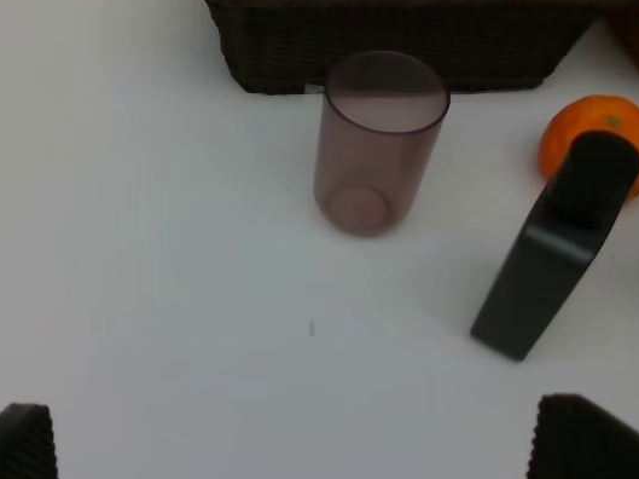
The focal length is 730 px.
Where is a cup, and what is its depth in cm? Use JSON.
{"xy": [378, 144], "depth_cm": 38.6}
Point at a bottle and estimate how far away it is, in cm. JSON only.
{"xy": [557, 258], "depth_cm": 33.9}
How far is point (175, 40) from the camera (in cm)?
56.1
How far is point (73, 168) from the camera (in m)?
0.479
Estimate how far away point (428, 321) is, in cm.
42.7
